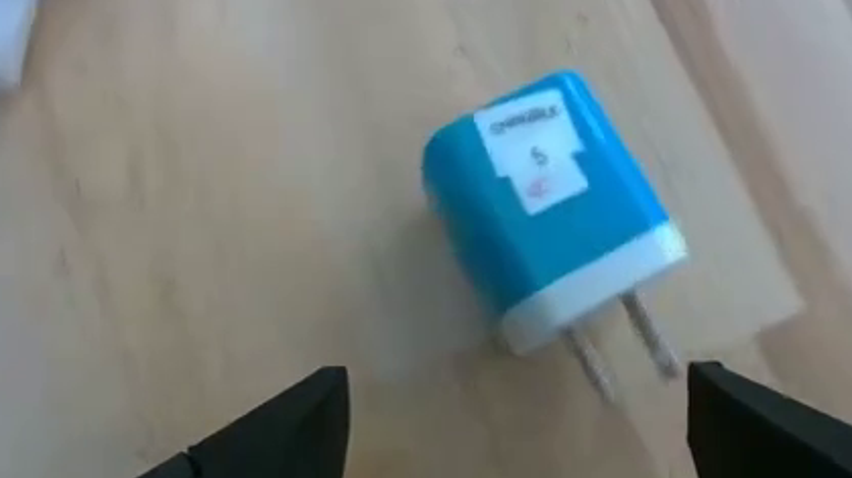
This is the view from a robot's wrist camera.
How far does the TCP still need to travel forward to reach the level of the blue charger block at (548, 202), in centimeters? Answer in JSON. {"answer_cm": 1.0}
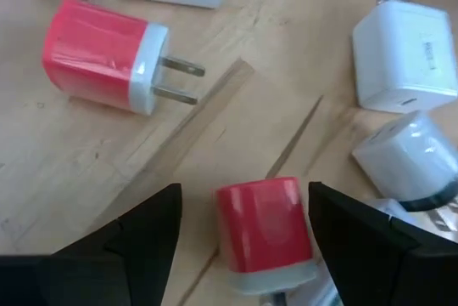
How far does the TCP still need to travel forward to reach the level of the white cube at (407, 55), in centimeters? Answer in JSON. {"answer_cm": 3.2}
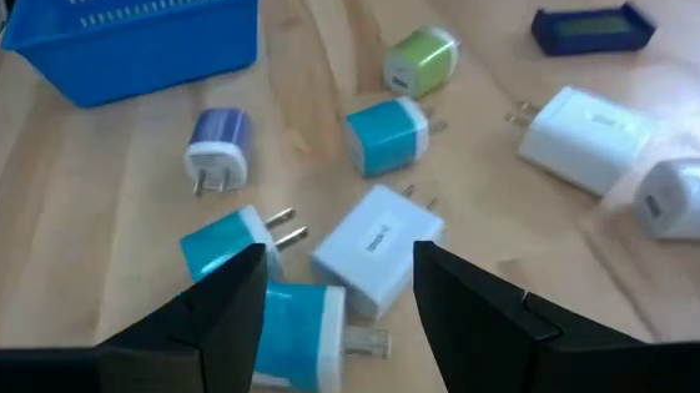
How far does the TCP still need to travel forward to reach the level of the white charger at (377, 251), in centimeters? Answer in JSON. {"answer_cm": 4.8}
